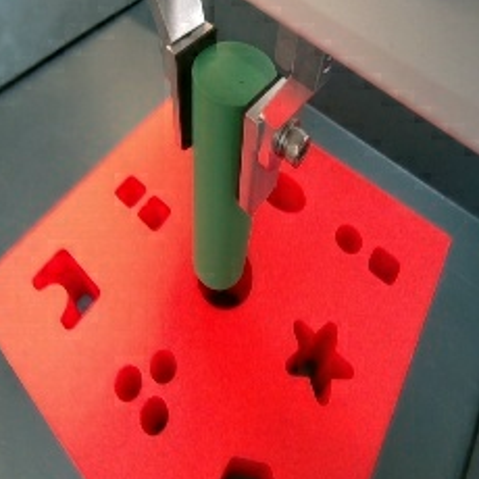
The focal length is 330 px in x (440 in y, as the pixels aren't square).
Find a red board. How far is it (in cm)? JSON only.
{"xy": [101, 313], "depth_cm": 19.8}
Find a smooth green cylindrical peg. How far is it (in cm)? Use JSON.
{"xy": [228, 78], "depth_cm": 12.4}
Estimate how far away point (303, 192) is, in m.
0.241
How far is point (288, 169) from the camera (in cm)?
24.9
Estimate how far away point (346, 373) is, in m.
0.186
